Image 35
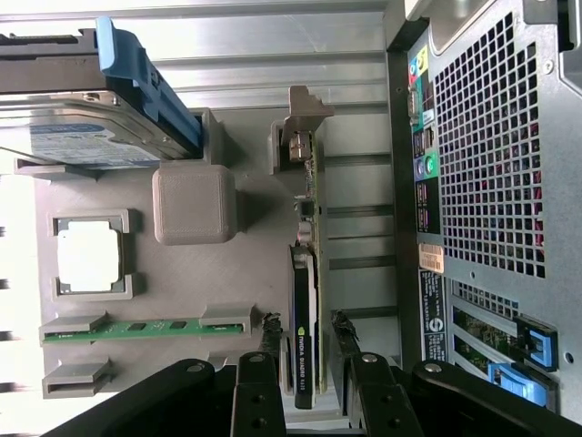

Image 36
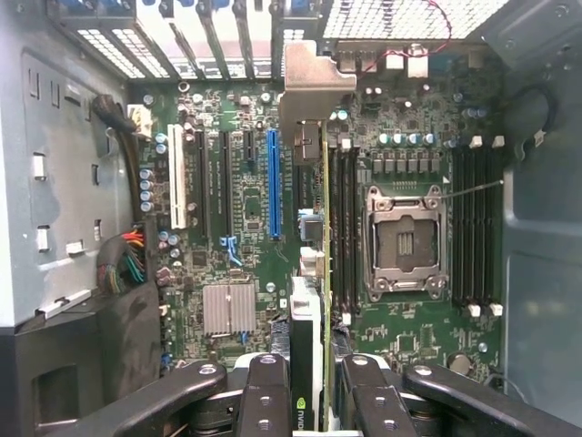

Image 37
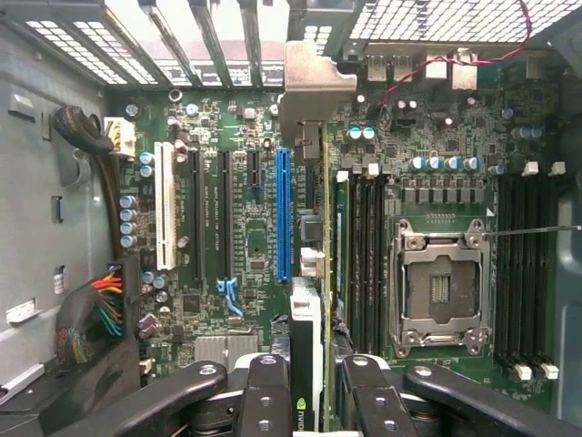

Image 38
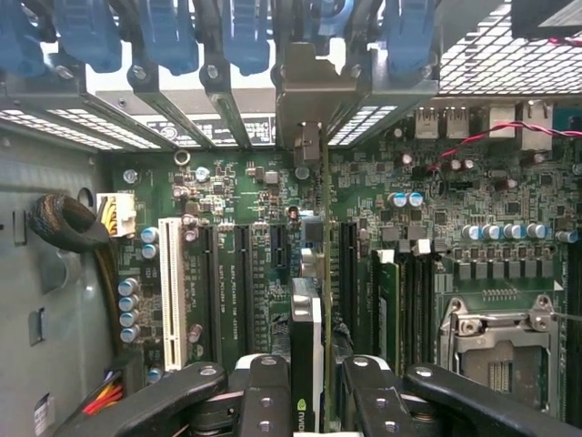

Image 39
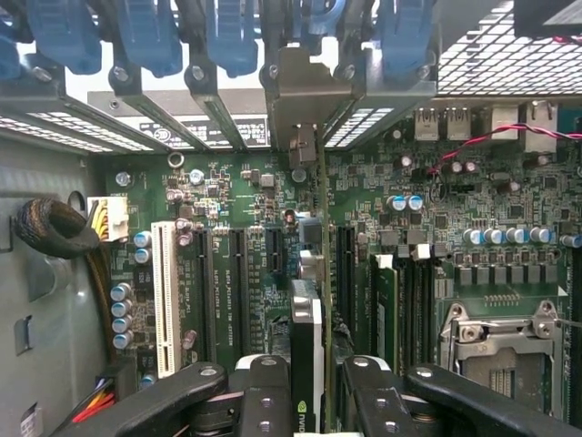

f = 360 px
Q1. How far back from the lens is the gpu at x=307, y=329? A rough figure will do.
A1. Approximately 12 centimeters.

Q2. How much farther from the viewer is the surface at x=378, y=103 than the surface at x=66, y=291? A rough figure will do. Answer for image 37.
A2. It's 5 centimeters farther away.

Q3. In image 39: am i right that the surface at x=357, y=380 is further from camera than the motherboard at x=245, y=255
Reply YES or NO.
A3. NO

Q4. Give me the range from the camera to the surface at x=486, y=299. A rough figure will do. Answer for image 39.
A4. Looks like 21 centimeters.

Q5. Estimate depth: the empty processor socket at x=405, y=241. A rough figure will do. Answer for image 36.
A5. About 32 centimeters.

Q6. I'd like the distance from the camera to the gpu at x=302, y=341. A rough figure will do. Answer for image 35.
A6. It's about 20 centimeters away.

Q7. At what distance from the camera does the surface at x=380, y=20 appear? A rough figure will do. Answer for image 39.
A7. Estimated at 9 centimeters.

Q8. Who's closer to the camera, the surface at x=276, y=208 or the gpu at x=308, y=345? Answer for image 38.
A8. The gpu at x=308, y=345, I think.

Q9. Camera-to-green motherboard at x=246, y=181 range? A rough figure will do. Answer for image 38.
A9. Around 21 centimeters.

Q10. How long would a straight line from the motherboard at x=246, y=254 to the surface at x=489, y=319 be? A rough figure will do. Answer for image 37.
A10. About 19 centimeters apart.

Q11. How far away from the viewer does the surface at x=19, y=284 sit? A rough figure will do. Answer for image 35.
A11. 27 centimeters from the camera.

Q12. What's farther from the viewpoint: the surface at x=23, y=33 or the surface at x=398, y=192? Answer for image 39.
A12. That would be the surface at x=398, y=192.

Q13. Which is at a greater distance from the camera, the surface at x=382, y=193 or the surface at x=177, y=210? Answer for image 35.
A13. The surface at x=382, y=193, by depth.

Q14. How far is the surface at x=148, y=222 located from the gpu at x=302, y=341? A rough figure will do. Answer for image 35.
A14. 15 centimeters

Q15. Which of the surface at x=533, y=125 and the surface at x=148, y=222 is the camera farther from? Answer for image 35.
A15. Looks like the surface at x=148, y=222.

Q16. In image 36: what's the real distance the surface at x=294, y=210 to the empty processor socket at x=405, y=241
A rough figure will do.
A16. Straight line: 10 centimeters.

